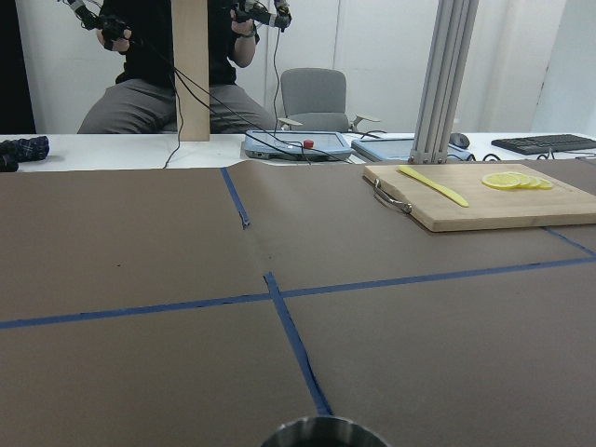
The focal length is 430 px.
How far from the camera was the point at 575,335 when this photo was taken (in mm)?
379

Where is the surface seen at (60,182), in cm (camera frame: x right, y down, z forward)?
(-35.2, -6.4, 63.9)

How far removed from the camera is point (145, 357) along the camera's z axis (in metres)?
0.324

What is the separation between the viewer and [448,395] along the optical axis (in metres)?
0.308

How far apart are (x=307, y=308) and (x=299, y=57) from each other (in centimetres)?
245.3

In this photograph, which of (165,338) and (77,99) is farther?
(77,99)

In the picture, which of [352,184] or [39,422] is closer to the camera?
[39,422]

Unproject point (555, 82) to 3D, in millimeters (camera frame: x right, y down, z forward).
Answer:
(1397, -781, 2346)

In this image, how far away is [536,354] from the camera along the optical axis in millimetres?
354

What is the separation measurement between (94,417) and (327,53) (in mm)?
2647

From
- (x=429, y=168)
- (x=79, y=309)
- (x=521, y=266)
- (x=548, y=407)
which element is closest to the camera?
(x=548, y=407)

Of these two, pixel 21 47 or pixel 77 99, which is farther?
pixel 77 99

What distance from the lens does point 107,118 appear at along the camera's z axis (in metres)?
1.378

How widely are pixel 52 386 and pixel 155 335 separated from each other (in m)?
0.078

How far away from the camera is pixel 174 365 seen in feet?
1.043

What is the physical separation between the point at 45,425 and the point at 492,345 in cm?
33.3

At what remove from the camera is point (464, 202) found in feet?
1.998

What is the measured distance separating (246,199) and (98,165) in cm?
60.4

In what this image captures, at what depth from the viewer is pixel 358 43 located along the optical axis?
8.723 feet

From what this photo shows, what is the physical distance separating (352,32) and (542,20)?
103.2cm

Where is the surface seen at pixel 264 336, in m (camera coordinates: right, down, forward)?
(-0.027, 0.090, 0.353)

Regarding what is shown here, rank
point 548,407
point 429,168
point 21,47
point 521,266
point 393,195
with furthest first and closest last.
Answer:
point 21,47 > point 429,168 > point 393,195 > point 521,266 > point 548,407

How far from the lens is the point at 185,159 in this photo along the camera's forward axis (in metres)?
1.143
